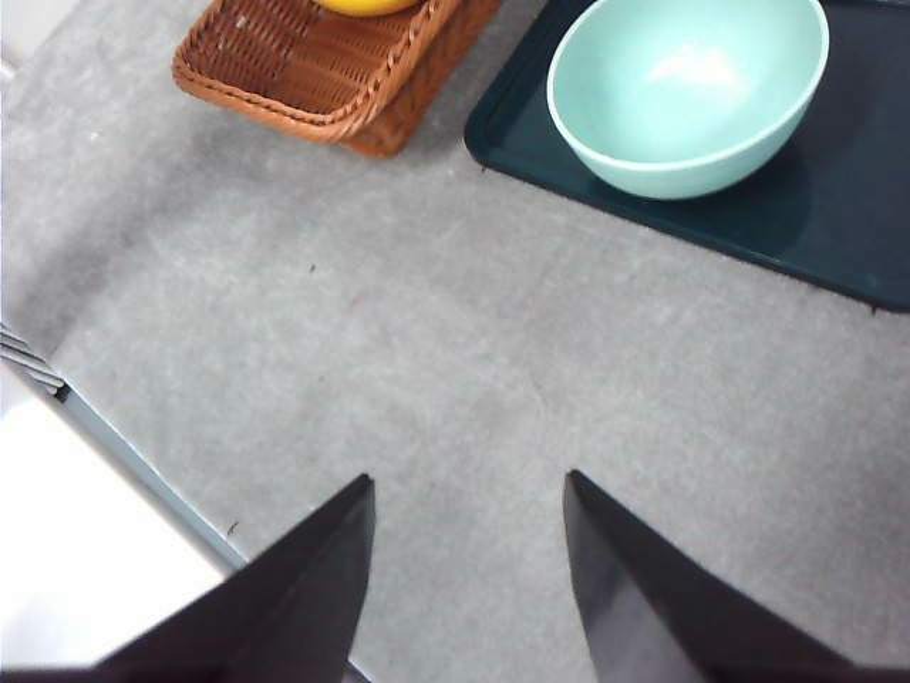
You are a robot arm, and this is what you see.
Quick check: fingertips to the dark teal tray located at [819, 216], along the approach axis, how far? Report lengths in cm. ~19.4 cm
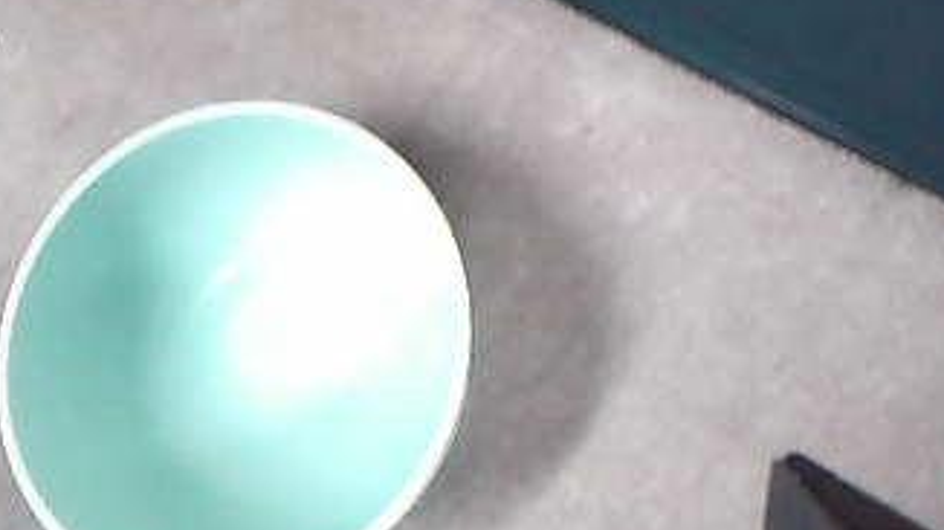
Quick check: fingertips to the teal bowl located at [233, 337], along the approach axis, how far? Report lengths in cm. ~22.6 cm
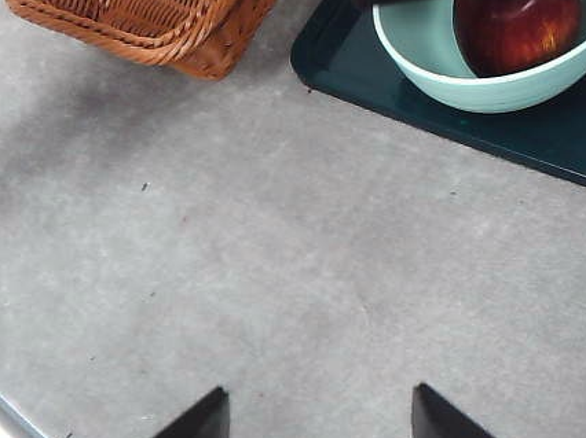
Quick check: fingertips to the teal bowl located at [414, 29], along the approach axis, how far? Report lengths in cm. ~24.9 cm
